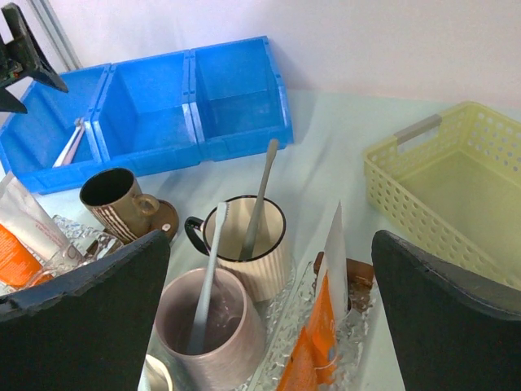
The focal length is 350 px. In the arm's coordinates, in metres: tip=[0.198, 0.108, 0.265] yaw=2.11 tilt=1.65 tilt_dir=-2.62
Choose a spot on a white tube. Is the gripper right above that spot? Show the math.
White tube: pixel (14, 208)
Going straight down, the gripper lands at: (293, 336)
Error right in the image ~ -0.256 m
Error up in the image ~ 0.127 m
Image right, in the arm's axes = (cos(yaw), sin(yaw)) = (cos(2.11), sin(2.11)) = (-0.513, 0.858)
Image up, in the arm's axes = (-sin(yaw), cos(yaw)) = (-0.858, -0.513)
Move = error right * image right + error up * image up = -0.256 * (-0.513, 0.858) + 0.127 * (-0.858, -0.513) = (0.022, -0.285) m
Goal = tip + move = (0.198, 0.108) + (0.022, -0.285) = (0.220, -0.177) m
Length of the move = sqrt(0.022**2 + (-0.285)**2) = 0.286 m
Lined up (within 0.02 m)? 0.286 >= 0.02, so no
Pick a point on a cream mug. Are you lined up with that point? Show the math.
Cream mug: pixel (263, 270)
Going straight down, the gripper lands at: (293, 336)
Error right in the image ~ -0.034 m
Error up in the image ~ 0.102 m
Image right, in the arm's axes = (cos(yaw), sin(yaw)) = (cos(2.11), sin(2.11)) = (-0.513, 0.858)
Image up, in the arm's axes = (-sin(yaw), cos(yaw)) = (-0.858, -0.513)
Move = error right * image right + error up * image up = -0.034 * (-0.513, 0.858) + 0.102 * (-0.858, -0.513) = (-0.070, -0.081) m
Goal = tip + move = (0.198, 0.108) + (-0.070, -0.081) = (0.128, 0.027) m
Length of the move = sqrt((-0.070)**2 + (-0.081)**2) = 0.107 m
Lined up (within 0.02 m)? 0.107 >= 0.02, so no
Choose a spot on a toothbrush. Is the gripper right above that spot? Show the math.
Toothbrush: pixel (196, 344)
Going straight down, the gripper lands at: (293, 336)
Error right in the image ~ -0.104 m
Error up in the image ~ 0.042 m (measured parallel to the ground, though from here the point appears below the landing spot)
Image right, in the arm's axes = (cos(yaw), sin(yaw)) = (cos(2.11), sin(2.11)) = (-0.513, 0.858)
Image up, in the arm's axes = (-sin(yaw), cos(yaw)) = (-0.858, -0.513)
Move = error right * image right + error up * image up = -0.104 * (-0.513, 0.858) + 0.042 * (-0.858, -0.513) = (0.017, -0.111) m
Goal = tip + move = (0.198, 0.108) + (0.017, -0.111) = (0.215, -0.003) m
Length of the move = sqrt(0.017**2 + (-0.111)**2) = 0.112 m
Lined up (within 0.02 m)? 0.112 >= 0.02, so no
